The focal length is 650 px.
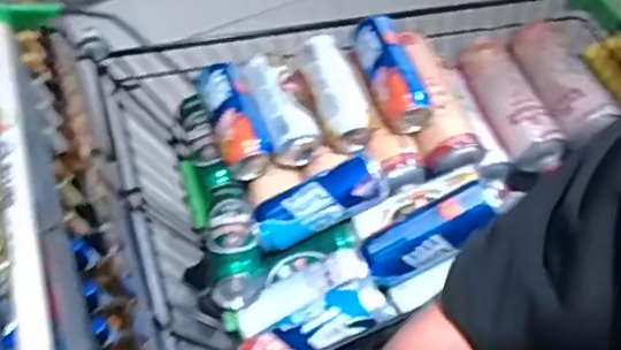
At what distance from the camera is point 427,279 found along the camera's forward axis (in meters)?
0.756

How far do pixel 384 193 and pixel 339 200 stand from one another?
56mm

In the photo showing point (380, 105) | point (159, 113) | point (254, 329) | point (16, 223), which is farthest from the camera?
point (159, 113)

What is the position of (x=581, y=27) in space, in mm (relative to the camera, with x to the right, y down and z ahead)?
(424, -231, 1015)

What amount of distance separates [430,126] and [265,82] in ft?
0.759

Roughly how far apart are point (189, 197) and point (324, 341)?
11.56 inches

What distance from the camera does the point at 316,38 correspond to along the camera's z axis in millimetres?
904

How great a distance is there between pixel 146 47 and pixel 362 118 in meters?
0.315

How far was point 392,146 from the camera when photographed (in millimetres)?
888

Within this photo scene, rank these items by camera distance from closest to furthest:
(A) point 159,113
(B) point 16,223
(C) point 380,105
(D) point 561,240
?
(D) point 561,240 < (B) point 16,223 < (C) point 380,105 < (A) point 159,113

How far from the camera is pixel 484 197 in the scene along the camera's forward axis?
2.359ft

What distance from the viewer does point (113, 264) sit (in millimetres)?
1305

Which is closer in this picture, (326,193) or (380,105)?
(326,193)

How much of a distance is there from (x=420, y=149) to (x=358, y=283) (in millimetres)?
253

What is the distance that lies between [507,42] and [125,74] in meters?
0.578

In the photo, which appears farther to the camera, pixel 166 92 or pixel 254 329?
pixel 166 92

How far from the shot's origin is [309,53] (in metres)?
0.906

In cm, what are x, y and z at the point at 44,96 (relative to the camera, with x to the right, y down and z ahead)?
(-59.5, -17.6, 145.2)

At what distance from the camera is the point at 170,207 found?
0.801 metres

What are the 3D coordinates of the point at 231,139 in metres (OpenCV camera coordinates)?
(-0.102, -0.045, 0.842)

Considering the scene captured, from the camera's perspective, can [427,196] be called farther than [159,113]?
No

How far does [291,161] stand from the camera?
0.867m

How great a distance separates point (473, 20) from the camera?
1.008 m
